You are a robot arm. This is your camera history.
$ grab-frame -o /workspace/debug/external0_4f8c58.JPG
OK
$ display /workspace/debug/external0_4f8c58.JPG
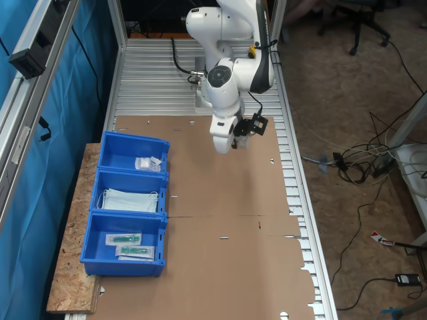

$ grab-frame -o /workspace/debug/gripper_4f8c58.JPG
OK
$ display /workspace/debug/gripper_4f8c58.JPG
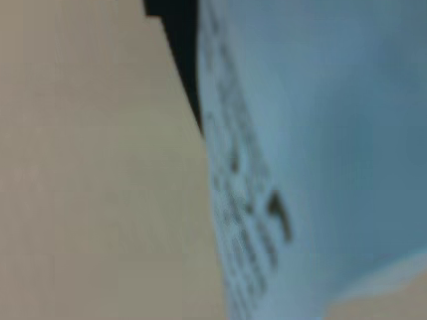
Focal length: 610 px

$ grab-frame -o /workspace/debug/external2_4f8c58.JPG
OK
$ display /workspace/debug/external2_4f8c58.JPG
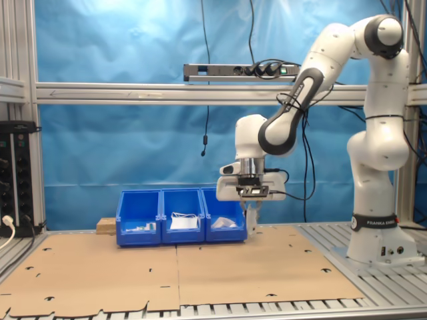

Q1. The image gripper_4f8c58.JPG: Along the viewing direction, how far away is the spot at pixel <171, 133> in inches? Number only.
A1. 9.9

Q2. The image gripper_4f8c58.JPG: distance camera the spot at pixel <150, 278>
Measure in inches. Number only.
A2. 9.1

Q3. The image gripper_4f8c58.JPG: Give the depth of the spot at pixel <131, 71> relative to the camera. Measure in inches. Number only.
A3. 10.3

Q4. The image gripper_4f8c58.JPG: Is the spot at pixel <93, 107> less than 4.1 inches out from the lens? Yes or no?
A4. no

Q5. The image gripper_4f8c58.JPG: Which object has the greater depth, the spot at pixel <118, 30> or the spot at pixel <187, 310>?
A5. spot at pixel <118, 30>

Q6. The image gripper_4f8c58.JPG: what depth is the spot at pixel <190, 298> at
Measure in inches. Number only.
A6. 9.0

